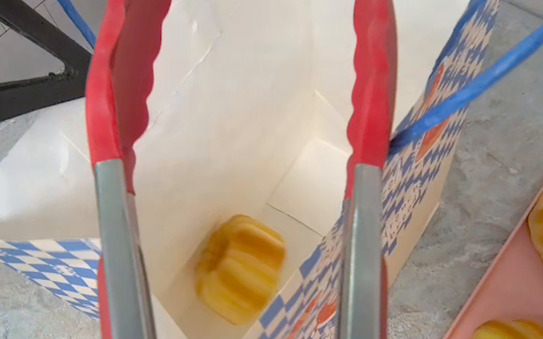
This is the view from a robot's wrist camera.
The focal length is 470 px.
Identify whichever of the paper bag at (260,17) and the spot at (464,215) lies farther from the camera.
spot at (464,215)
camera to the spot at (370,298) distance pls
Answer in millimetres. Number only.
86
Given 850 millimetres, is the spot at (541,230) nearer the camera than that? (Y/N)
Y
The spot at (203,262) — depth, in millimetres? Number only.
410
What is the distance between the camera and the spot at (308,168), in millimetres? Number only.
492
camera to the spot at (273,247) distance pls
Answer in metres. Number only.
0.403
